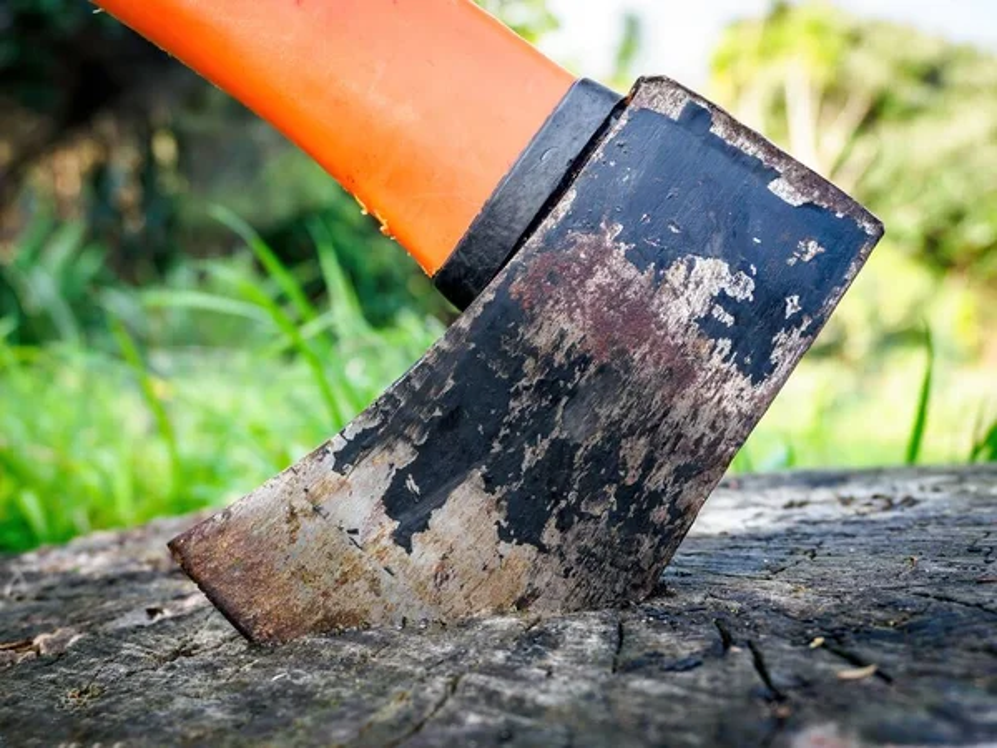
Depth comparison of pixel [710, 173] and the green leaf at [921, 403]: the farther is the green leaf at [921, 403].
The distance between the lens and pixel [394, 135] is 0.361 m.
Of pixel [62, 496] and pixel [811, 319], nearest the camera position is pixel [811, 319].
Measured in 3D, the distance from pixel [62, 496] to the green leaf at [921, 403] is 0.421 m.
